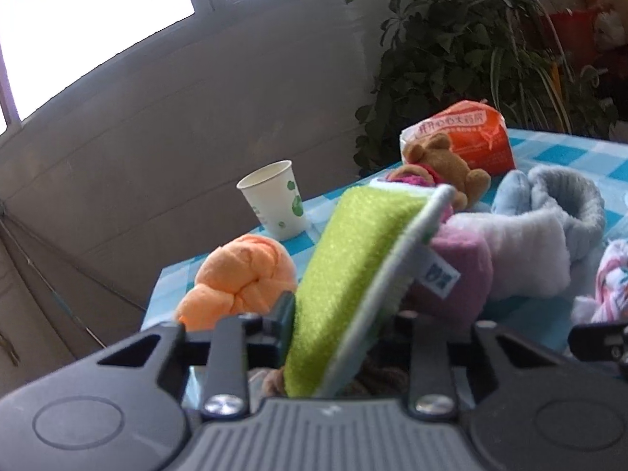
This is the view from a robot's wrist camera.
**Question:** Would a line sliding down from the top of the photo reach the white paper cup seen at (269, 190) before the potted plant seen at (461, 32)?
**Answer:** No

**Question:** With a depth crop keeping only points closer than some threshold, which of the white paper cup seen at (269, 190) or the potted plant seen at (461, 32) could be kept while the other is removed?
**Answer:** The white paper cup

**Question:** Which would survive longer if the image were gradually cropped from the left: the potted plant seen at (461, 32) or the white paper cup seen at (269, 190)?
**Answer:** The potted plant

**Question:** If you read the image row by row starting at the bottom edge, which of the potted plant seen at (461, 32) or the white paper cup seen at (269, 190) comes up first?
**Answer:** The white paper cup

